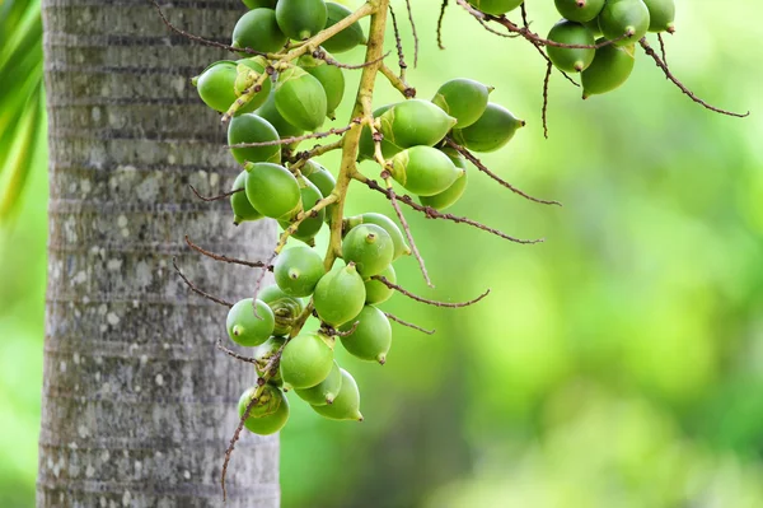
Q1. Pixel 172,397 and the unripe fruit at pixel 415,124: which of them is farther from the lens?
a) pixel 172,397
b) the unripe fruit at pixel 415,124
A1. a

Q2. Pixel 188,344 and the thin twig at pixel 426,299: which of them is farther from the lens?
a) the thin twig at pixel 426,299
b) pixel 188,344
A2. b

Q3. For this image, determine the depth of pixel 168,248.
a) 2.8 ft
b) 4.8 ft
c) 1.6 ft
d) 8.3 ft
A3. b

Q4. depth of pixel 113,264
a) 4.8 ft
b) 1.1 ft
c) 2.4 ft
A4. a

Q5. How far does the unripe fruit at pixel 415,124 sit from the thin twig at pixel 426,299?
a) 0.3 ft
b) 0.4 ft
c) 0.2 ft
A5. b

